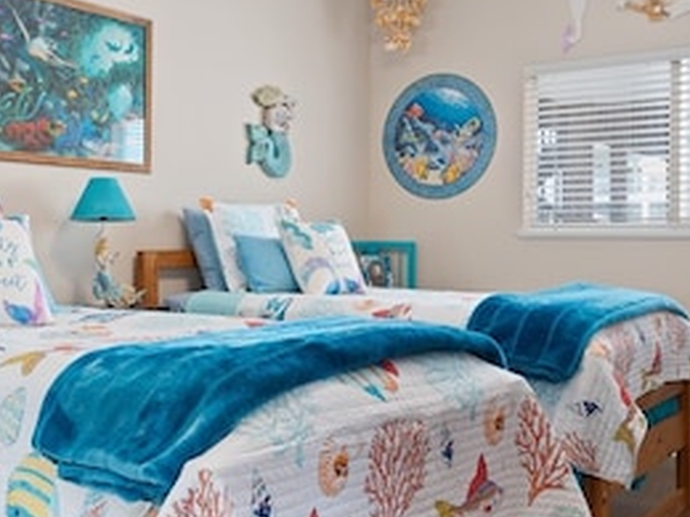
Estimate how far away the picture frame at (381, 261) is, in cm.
475.8
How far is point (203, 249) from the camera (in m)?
3.90
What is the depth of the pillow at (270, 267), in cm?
378.7
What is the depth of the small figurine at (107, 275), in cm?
346.5
